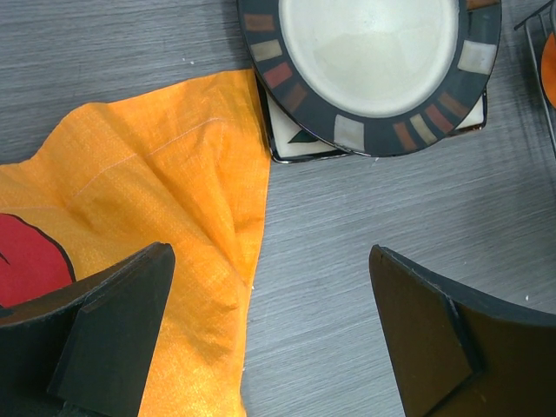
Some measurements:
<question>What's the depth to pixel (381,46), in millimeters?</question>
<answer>286 mm</answer>
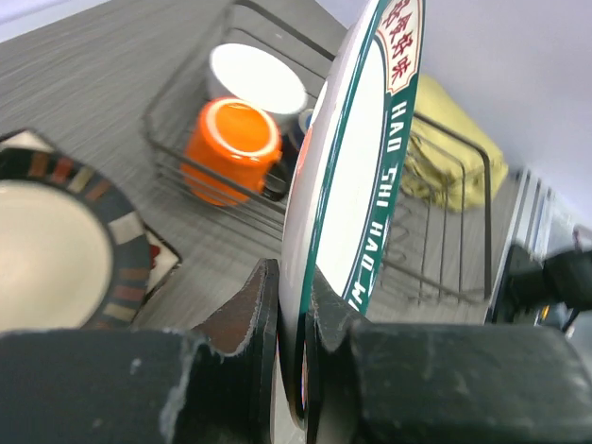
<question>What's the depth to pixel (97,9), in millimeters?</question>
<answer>484 mm</answer>
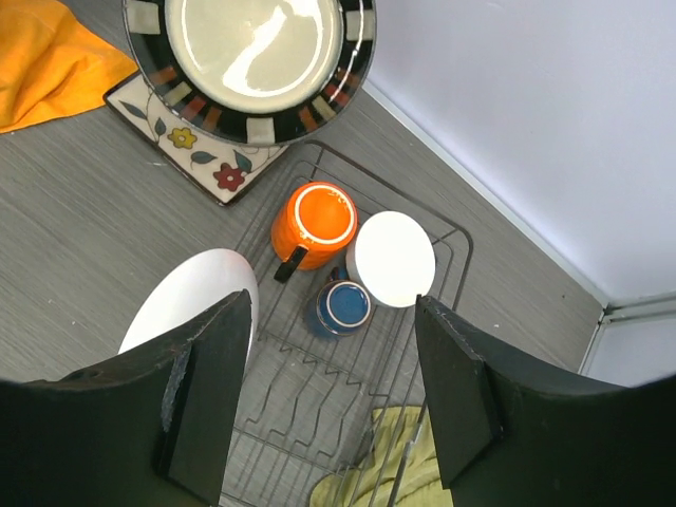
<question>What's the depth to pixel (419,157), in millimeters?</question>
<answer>671 mm</answer>
